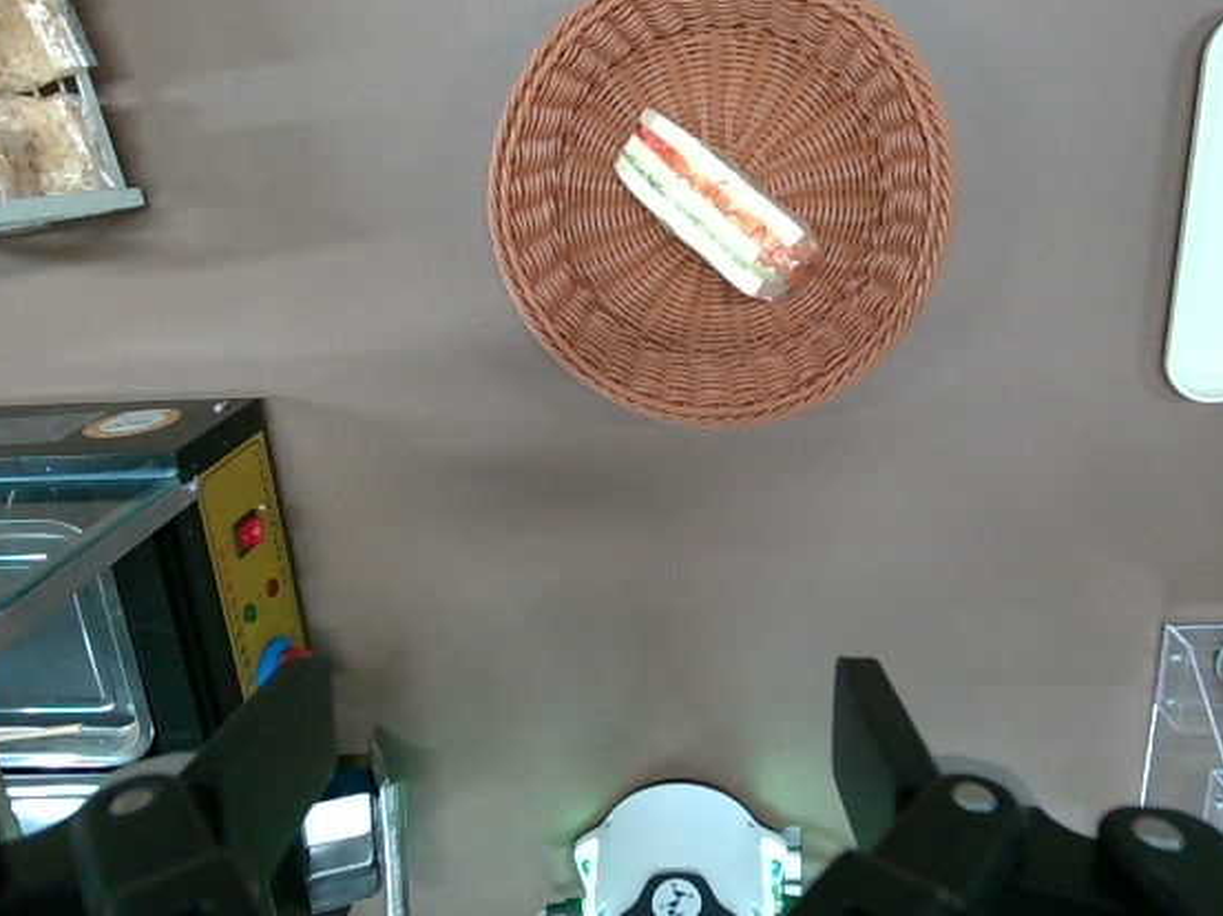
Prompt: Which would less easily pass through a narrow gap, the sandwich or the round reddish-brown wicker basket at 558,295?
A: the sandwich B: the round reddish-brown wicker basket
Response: B

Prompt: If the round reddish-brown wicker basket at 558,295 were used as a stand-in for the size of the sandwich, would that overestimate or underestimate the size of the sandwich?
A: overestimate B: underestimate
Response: A

